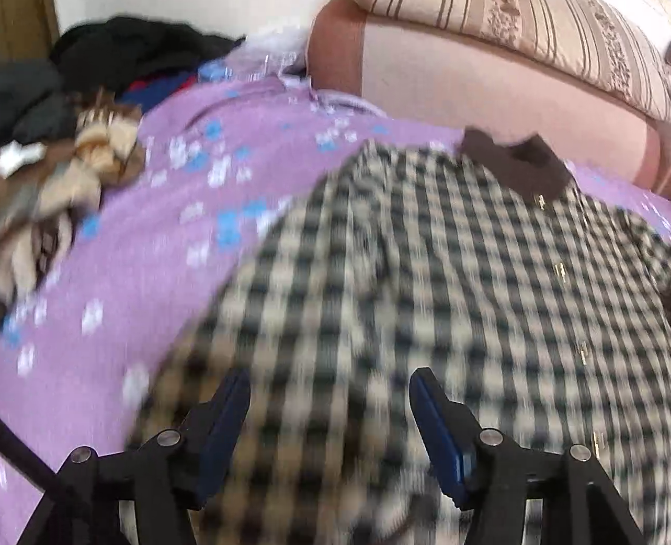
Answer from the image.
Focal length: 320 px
Between pixel (472, 360) and pixel (191, 166), which is at greater depth? Answer: Pixel (191, 166), by depth.
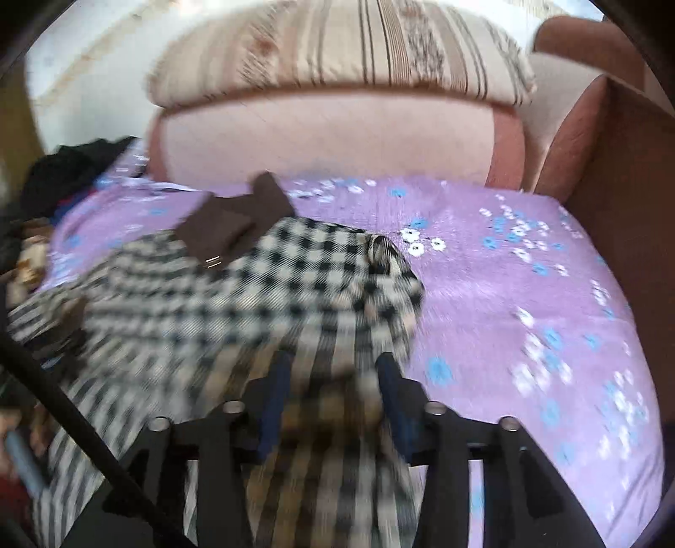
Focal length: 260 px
Between pixel (146, 227) and pixel (180, 292), which is at greater depth? Answer: Pixel (146, 227), by depth.
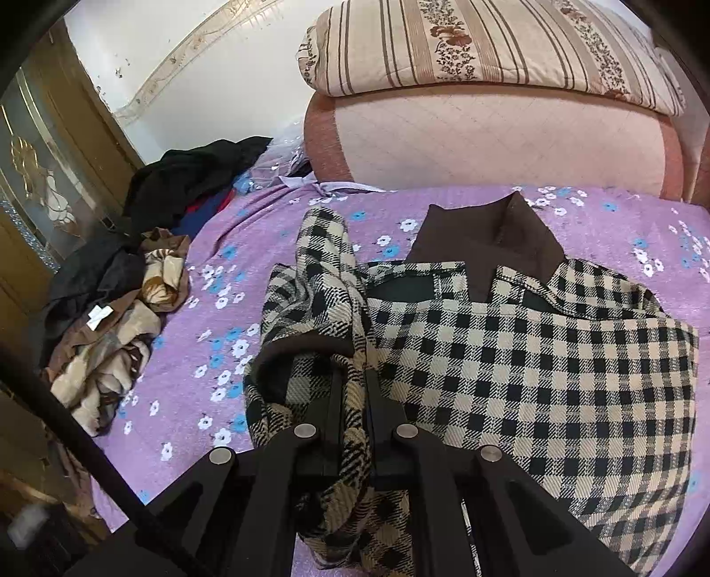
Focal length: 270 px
Between pixel (354, 525) and pixel (525, 334), which is at greater depth? Answer: Pixel (525, 334), by depth.
